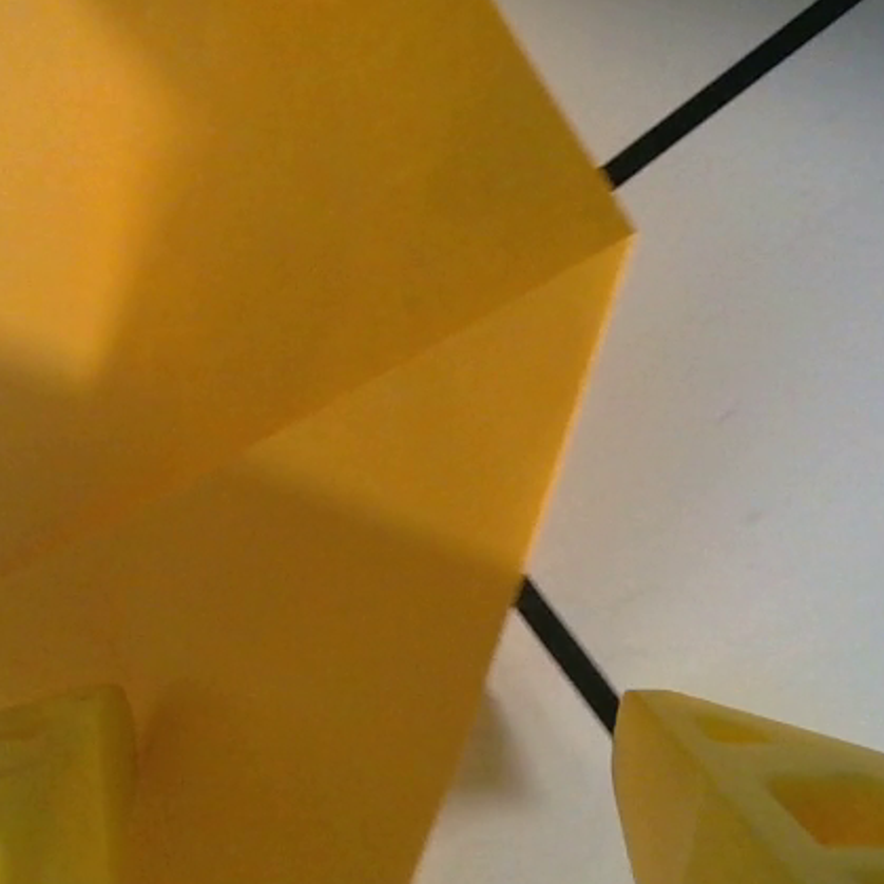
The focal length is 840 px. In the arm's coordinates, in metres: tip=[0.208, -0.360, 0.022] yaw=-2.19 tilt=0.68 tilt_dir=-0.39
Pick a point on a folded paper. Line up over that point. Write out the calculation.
Folded paper: pixel (214, 338)
Going straight down, the gripper lands at: (393, 711)
Gap right in the image ~ -0.025 m
Gap up in the image ~ 0.051 m
Image right, in the arm's axes = (cos(yaw), sin(yaw)) = (cos(-2.19), sin(-2.19)) = (-0.580, -0.814)
Image up, in the arm's axes = (-sin(yaw), cos(yaw)) = (0.814, -0.580)
Move = gap right * image right + gap up * image up = -0.025 * (-0.580, -0.814) + 0.051 * (0.814, -0.580) = (0.056, -0.009) m
New position = tip + move = (0.208, -0.360) + (0.056, -0.009) = (0.264, -0.369) m
Length of the move = sqrt(0.056**2 + (-0.009)**2) = 0.057 m
Lined up before the move (within 0.02 m)? 0.057 >= 0.02, so no
